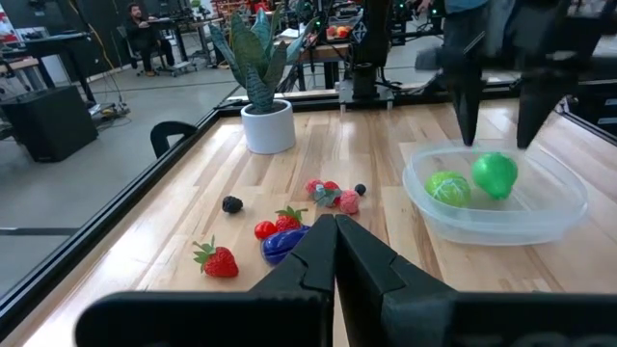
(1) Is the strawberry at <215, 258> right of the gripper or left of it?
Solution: Left
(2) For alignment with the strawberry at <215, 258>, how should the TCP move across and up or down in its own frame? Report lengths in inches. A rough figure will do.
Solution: Left 4 inches; down 5 inches
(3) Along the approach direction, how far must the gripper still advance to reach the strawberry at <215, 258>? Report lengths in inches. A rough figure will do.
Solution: 7 inches
